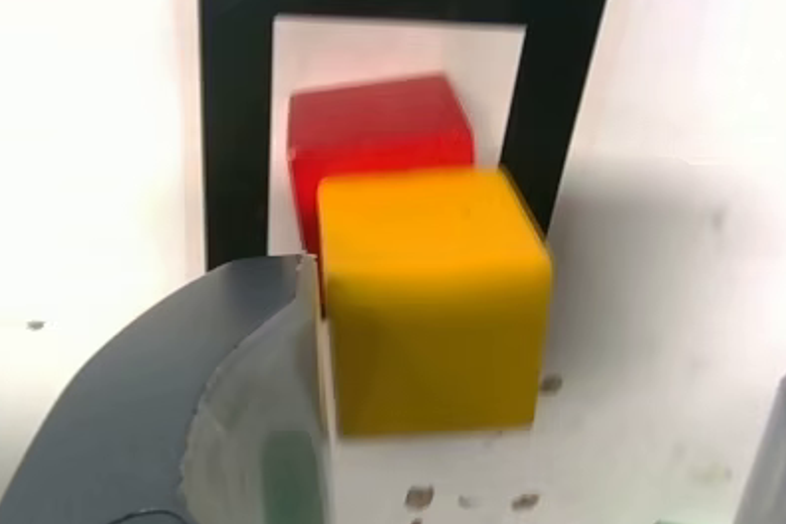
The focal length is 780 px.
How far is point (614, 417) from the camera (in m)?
0.263
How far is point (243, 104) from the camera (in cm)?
19.8
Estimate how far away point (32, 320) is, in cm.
23.6
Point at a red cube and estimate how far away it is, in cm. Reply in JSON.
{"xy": [388, 126], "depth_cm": 17.2}
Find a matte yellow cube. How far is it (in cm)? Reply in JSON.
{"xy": [437, 261], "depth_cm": 13.7}
